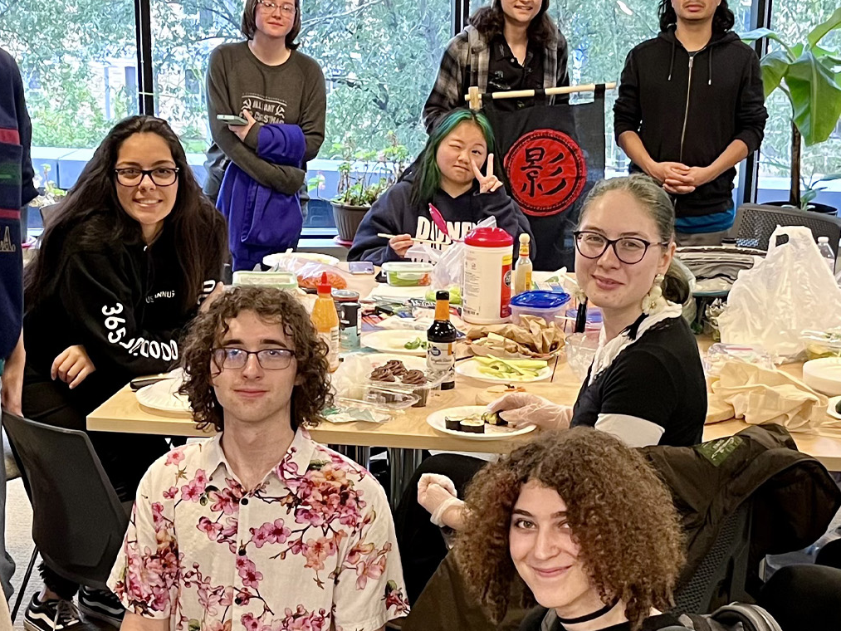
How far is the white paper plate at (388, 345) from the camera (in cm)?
327.9
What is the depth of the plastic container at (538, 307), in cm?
352.1
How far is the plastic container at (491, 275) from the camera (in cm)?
345.7
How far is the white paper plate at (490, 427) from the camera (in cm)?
264.6
